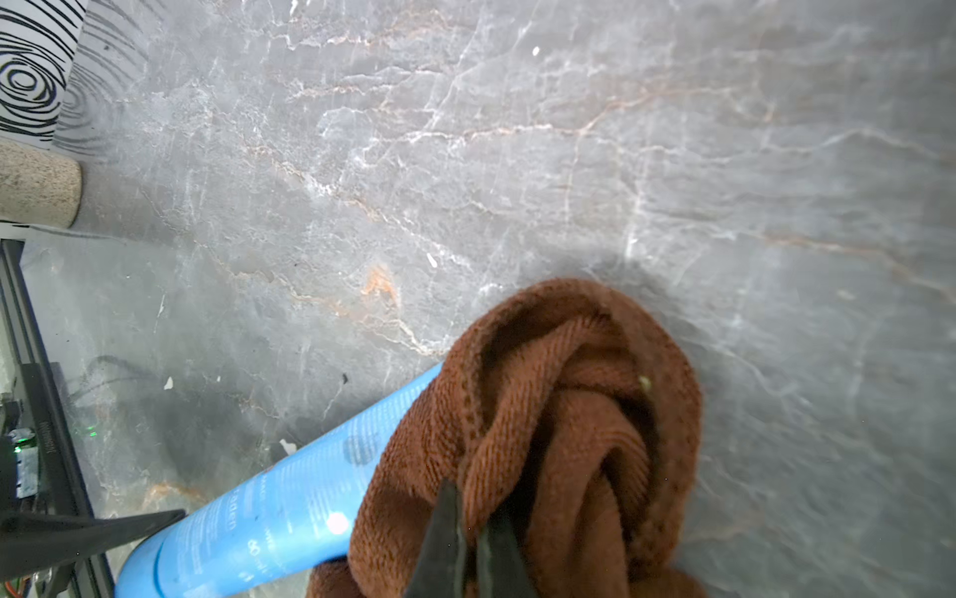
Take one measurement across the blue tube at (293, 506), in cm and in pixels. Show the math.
Actual size ≈ 3.7 cm
Edges: (270, 467), (326, 560)
Apparent size = √((326 - 270)² + (560 - 467)²) = 109 px
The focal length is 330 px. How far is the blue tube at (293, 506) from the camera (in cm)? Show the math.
Depth = focal length · actual size / apparent size = 330 · 3.7 / 109 = 11.2 cm
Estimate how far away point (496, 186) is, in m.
0.112
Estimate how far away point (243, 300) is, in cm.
17.4
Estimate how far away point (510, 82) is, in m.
0.111
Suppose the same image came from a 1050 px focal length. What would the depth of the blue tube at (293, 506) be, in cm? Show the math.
Depth = focal length · actual size / apparent size = 1050 · 3.7 / 109 = 35.6 cm
